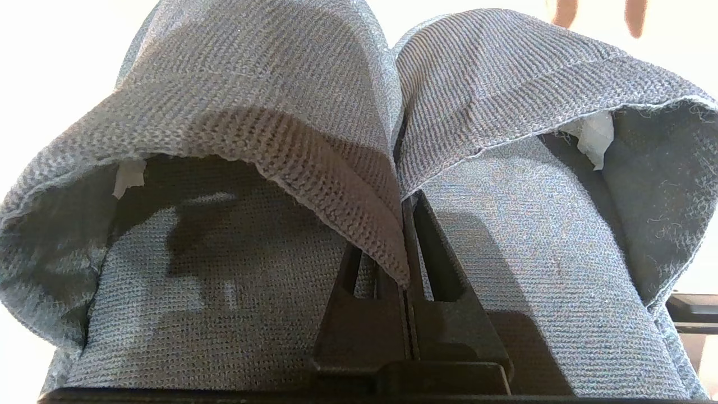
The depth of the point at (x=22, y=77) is 500 millimetres.
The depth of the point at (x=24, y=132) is 516 millimetres.
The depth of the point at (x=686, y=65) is 483 millimetres.
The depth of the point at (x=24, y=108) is 508 millimetres.
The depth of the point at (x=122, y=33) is 483 millimetres.
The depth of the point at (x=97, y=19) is 478 millimetres.
